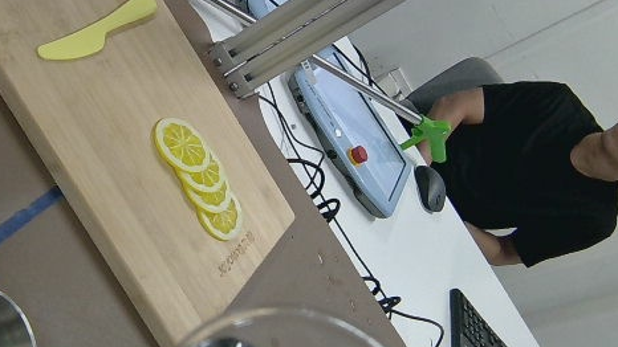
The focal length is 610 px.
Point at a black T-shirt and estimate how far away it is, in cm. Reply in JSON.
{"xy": [509, 175], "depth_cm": 161.9}
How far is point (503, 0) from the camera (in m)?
2.31
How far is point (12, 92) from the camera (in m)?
0.45
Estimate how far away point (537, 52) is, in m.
2.32
